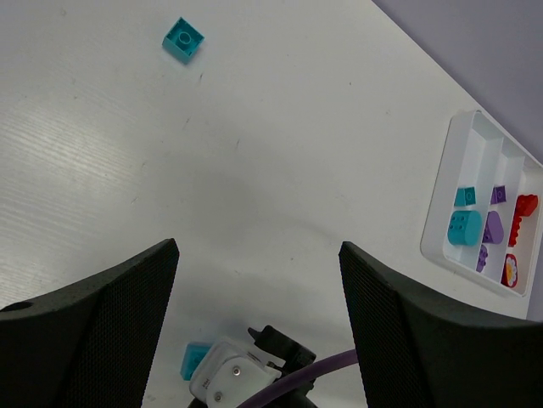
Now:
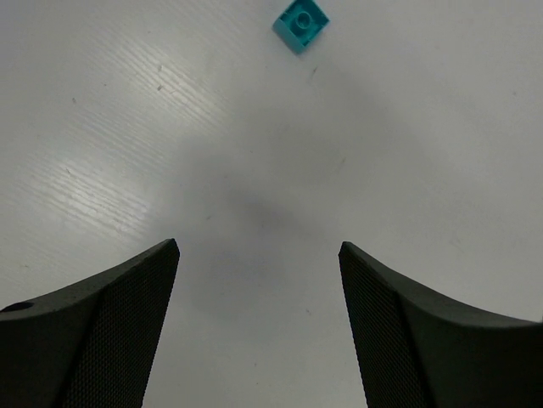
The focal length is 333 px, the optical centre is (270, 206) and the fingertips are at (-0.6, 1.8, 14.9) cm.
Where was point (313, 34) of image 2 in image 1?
[194, 47]
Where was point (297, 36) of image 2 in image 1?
[182, 49]
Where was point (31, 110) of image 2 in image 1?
out of view
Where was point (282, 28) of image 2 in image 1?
[169, 45]
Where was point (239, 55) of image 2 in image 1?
[139, 67]
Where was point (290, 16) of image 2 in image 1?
[174, 36]
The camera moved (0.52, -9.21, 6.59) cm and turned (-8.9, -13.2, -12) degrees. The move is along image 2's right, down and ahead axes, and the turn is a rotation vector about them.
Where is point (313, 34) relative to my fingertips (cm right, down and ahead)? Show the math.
Same point in image 1: (194, 47)
Lens distortion: small
Without the rotation = (194, 47) rotated by (8.9, 13.2, 12) degrees = (311, -24)
Shift in y = -24 - 34 = -58 px
Pixels from centre = -24 - 206 = -230 px
Depth = (focal length × move down - pixels from centre × move ahead) / shift = (333 × (-9.21) - (-230) × 6.59) / (-58) = (-3066.93 - (-1515.7)) / (-58) = -1551.23 / (-58) = 26.7 cm
Right of the camera = (x - centre x) × depth / focal length = (313 - 270) × 26.7 / 333 = 3.4 cm
Down from the camera = (y - centre y) × depth / focal length = (34 - 206) × 26.7 / 333 = -13.8 cm
From the fingertips = (right, down, depth) - fingertips = (3.4, -13.8, 26.7) - (-0.6, 1.8, 14.9) = (4.0, -15.6, 11.8) cm
Between the fingers? no
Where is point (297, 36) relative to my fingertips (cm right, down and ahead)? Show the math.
Same point in image 1: (182, 49)
Lens distortion: small
Without the rotation = (182, 49) rotated by (8.9, 13.2, 12) degrees = (298, -23)
Shift in y = -23 - 36 = -59 px
Pixels from centre = -23 - 206 = -229 px
Depth = (focal length × move down - pixels from centre × move ahead) / shift = (333 × (-9.21) - (-229) × 6.59) / (-59) = (-3066.93 - (-1509.11)) / (-59) = -1557.82 / (-59) = 26.4 cm
Right of the camera = (x - centre x) × depth / focal length = (297 - 270) × 26.4 / 333 = 2.1 cm
Down from the camera = (y - centre y) × depth / focal length = (36 - 206) × 26.4 / 333 = -13.5 cm
From the fingertips = (right, down, depth) - fingertips = (2.1, -13.5, 26.4) - (-0.6, 1.8, 14.9) = (2.7, -15.3, 11.5) cm
Between the fingers? no
